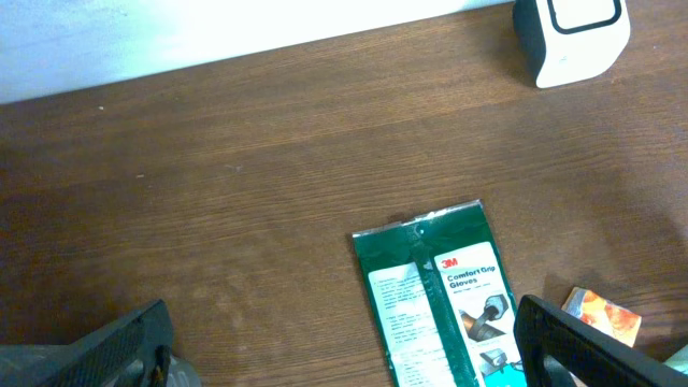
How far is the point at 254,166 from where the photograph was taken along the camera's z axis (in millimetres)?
426

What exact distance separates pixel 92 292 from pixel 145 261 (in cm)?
6.7

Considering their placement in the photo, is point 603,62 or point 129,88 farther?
point 129,88

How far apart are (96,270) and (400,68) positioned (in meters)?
0.443

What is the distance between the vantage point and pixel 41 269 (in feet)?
1.342

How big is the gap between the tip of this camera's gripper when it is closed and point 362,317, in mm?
279

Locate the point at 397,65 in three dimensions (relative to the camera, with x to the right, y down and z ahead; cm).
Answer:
(6.8, -16.8, 45.3)

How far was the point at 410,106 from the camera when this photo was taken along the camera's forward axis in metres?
0.431

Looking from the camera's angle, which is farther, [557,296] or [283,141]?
[283,141]

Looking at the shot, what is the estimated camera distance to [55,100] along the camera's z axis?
489 mm

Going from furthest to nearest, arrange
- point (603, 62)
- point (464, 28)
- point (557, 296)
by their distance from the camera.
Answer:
1. point (464, 28)
2. point (603, 62)
3. point (557, 296)

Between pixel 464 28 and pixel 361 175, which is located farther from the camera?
pixel 464 28

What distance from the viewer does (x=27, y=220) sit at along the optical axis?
17.00 inches

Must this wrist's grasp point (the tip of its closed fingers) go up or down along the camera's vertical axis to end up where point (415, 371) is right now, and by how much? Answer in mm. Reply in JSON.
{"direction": "down", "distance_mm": 132}

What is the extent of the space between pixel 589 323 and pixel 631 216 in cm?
13.5

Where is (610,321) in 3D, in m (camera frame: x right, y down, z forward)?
(0.237, 0.114, 0.308)

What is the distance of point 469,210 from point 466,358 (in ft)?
0.483

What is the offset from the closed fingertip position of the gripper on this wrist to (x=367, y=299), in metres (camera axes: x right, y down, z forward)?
(0.024, 0.075, 0.267)

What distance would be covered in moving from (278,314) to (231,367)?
6.9 cm

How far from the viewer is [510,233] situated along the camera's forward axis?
370mm

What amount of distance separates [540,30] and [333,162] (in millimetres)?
269

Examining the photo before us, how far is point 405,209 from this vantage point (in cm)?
39.0

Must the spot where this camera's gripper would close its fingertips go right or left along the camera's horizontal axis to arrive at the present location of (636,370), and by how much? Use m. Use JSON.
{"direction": "right", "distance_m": 0.053}

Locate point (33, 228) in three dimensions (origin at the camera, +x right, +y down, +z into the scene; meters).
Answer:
(-0.385, 0.042, 0.427)

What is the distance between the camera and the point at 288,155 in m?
0.426

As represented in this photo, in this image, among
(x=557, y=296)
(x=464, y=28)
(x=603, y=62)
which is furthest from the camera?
(x=464, y=28)

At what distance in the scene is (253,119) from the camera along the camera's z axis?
44.7 centimetres
